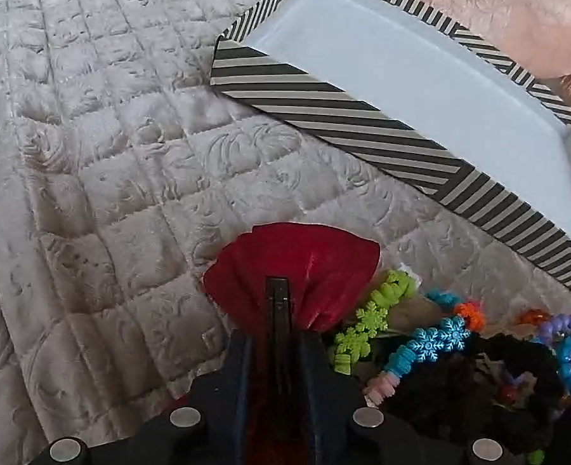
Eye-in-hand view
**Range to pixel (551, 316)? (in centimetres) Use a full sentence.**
The z-distance from the camera to pixel (551, 316) is 19.3 centimetres.

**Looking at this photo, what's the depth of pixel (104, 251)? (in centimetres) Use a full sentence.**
The camera is separated from pixel (104, 251) by 14.8 centimetres.

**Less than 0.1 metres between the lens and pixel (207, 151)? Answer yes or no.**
no

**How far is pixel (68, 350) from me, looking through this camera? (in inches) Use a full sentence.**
From the viewpoint of this photo, pixel (68, 350) is 4.7 inches away.

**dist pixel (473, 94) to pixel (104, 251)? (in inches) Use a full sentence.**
The segment joining pixel (473, 94) and pixel (104, 251) has a length of 12.9 inches.

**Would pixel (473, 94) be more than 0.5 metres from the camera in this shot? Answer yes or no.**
no

